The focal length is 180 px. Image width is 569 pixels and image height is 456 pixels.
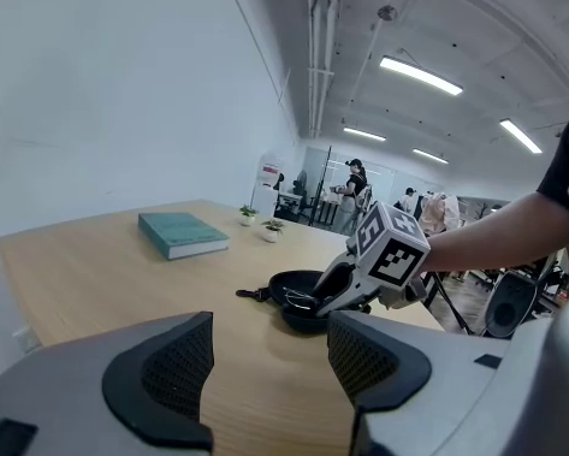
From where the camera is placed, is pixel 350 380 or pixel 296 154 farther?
pixel 296 154

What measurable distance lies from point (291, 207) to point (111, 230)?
3268 mm

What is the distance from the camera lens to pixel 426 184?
4.546m

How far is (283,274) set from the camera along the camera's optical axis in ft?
1.118

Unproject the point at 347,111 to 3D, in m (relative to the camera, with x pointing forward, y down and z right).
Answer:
(4.511, -3.304, 1.824)

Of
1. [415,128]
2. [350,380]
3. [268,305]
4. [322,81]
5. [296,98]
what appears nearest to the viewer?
[350,380]

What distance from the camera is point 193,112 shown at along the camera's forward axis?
2.732 feet

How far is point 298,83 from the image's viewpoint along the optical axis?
3241 mm

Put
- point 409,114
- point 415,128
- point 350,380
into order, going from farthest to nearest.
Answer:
1. point 415,128
2. point 409,114
3. point 350,380

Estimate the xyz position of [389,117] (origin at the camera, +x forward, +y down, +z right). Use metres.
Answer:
(4.355, -3.140, 3.051)

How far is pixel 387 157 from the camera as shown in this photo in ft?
15.103

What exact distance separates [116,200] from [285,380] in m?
0.806

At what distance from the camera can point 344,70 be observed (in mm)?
3212

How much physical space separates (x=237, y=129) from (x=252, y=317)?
1.570 metres

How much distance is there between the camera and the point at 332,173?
4.876m

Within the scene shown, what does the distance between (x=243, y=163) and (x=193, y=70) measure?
1095mm

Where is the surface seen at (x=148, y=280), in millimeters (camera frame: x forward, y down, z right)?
(264, 95, -236)

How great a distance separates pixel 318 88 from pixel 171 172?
10.973 ft

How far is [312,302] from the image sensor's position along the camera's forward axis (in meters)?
0.305

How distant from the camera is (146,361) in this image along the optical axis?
0.133 ft

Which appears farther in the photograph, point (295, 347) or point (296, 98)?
point (296, 98)

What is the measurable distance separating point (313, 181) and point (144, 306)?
16.866ft

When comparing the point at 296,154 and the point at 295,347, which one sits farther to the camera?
the point at 296,154
